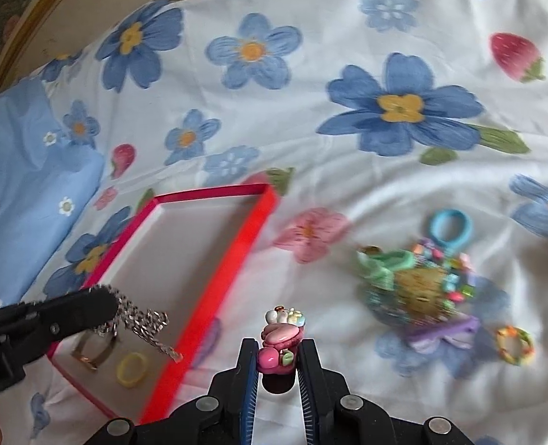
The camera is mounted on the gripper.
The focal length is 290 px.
Is the spot at pixel (94, 130) nearer to the camera than the spot at pixel (165, 281), or the other way round? -> the spot at pixel (165, 281)
What's the distance to the spot at pixel (506, 226) from the camera position? -> approx. 20.6 centimeters
What is the depth value of the spot at pixel (479, 250)? -> approx. 20.7 centimeters
Please report the distance between the lens and the spot at pixel (399, 227). -> approx. 26.2 centimeters
Not the pixel distance, the real one: how far is the spot at pixel (118, 354) from the spot at pixel (506, 226)? -> approx. 39.9 centimeters
The spot at pixel (118, 354) — depth? -> approx. 25.1 centimeters
From this vantage point, how far off is the spot at pixel (56, 344)? -> approx. 27.4 centimeters
